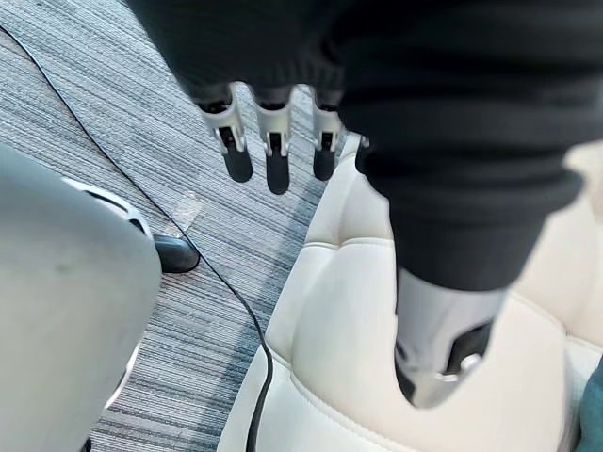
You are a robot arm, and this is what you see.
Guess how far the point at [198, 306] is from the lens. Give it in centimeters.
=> 52.6
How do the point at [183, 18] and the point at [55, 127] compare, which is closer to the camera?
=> point at [183, 18]
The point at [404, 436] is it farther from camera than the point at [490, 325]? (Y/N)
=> Y
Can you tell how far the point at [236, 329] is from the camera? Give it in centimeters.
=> 54.8
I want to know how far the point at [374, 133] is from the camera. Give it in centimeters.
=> 5.7
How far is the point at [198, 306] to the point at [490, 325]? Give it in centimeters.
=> 53.2
